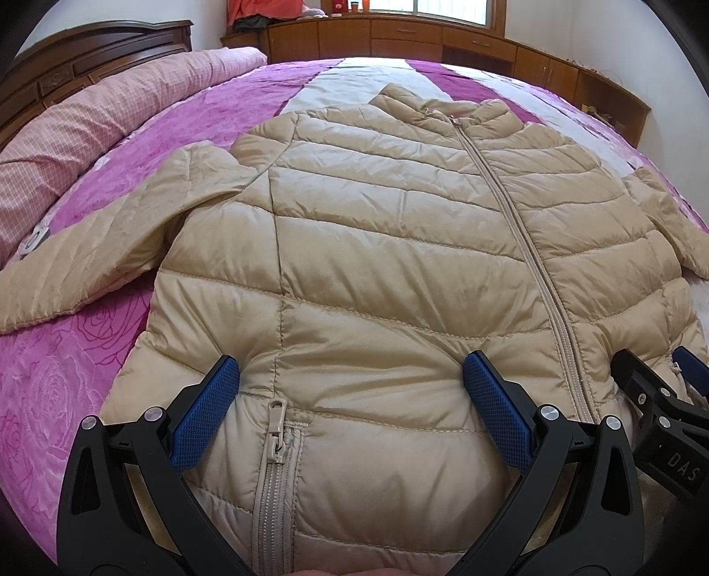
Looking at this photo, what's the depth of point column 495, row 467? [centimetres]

6.4

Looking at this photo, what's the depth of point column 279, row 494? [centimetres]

6.3

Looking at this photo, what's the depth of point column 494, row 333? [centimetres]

9.4

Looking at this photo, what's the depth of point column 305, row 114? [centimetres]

23.3

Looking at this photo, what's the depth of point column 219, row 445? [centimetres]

7.2

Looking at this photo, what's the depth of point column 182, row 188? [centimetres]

14.1

